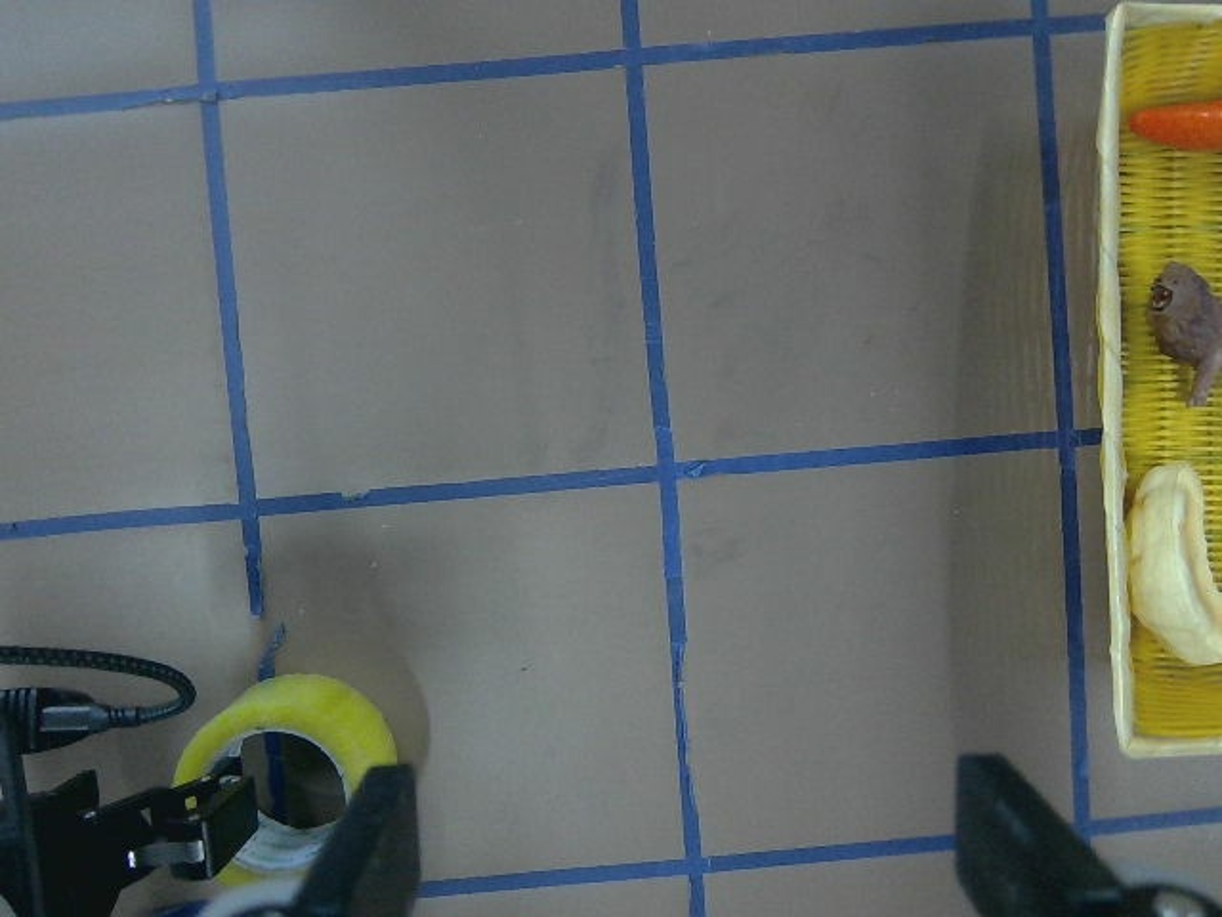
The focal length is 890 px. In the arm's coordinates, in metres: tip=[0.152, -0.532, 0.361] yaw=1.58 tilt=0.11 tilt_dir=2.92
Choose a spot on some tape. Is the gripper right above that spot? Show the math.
Tape: at (316, 707)
Spot straight below the gripper: (625, 563)
Offset right in the picture ≈ -0.171 m
Offset up in the picture ≈ -0.071 m
Picture right, in the arm's axes = (cos(yaw), sin(yaw)) = (cos(1.58), sin(1.58)) = (-0.009, 1.000)
Picture up, in the arm's axes = (-sin(yaw), cos(yaw)) = (-1.000, -0.009)
Move = offset right × picture right + offset up × picture up = -0.171 × (-0.009, 1.000) + (-0.071) × (-1.000, -0.009) = (0.073, -0.170) m
New position = tip + move = (0.152, -0.532) + (0.073, -0.170) = (0.225, -0.702) m
Length of the move = √(0.073² + (-0.170)²) = 0.185 m
Lined up (within 0.02 m)? 0.185 ≥ 0.02, so no
